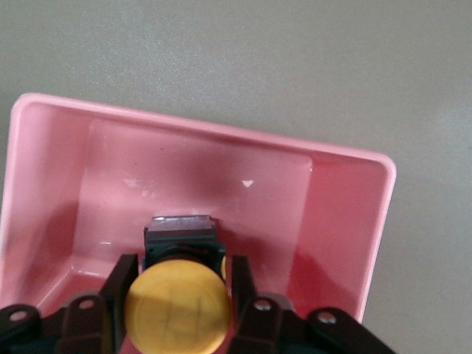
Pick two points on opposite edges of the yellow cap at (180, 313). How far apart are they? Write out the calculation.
Physical size ≈ 3.8 cm
Edges: (125, 313), (229, 313)
Apparent size = 229 − 125 = 104 px
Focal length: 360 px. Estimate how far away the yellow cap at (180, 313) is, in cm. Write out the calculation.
Depth = focal length × physical size / apparent size = 360 × 3.8 / 104 = 13.2 cm
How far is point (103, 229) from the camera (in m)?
0.205
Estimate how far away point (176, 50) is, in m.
0.198
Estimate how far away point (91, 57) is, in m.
0.196
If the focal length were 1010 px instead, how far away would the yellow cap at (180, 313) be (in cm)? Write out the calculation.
Depth = focal length × physical size / apparent size = 1010 × 3.8 / 104 = 36.9 cm
